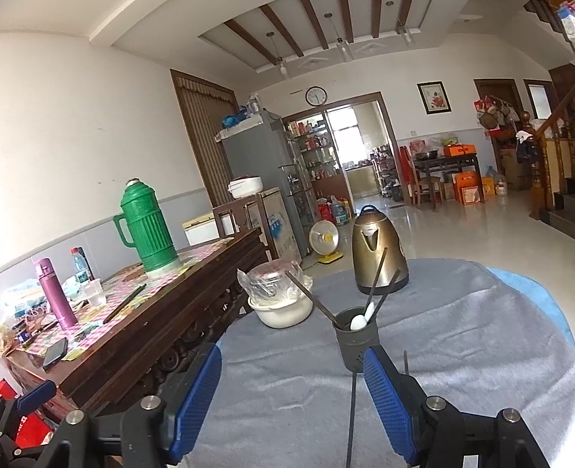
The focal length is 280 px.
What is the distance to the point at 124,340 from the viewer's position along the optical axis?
1.492 ft

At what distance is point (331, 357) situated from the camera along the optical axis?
50.5 centimetres

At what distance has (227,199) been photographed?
2965 mm

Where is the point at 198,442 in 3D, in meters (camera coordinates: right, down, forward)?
(-0.157, 0.350, 0.358)

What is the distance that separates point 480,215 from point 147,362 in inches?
139.18

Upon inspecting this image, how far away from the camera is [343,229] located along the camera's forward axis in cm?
387.8

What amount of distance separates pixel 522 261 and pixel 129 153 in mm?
3028

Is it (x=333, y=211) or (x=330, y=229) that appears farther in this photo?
(x=333, y=211)

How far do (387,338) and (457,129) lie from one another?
4573mm

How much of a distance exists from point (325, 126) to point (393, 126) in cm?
112.8

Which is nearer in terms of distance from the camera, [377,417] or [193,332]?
[377,417]

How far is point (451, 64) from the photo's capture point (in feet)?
11.11

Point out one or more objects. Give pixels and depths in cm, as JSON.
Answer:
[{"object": "white spoon", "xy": [360, 322], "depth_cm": 41.5}, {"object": "white bowl", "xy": [281, 309], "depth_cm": 64.8}, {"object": "dark holder cup", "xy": [356, 346], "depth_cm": 42.7}, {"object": "brass-colored kettle", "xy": [376, 257], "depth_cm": 67.2}, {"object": "gray cloth", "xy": [285, 389], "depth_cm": 45.1}]

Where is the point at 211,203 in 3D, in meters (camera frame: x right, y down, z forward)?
(-0.750, -0.319, 2.692)

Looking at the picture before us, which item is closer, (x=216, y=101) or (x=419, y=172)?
(x=216, y=101)

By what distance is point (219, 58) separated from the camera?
2.83 metres

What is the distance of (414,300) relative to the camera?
0.60 m

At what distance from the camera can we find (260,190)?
2546mm
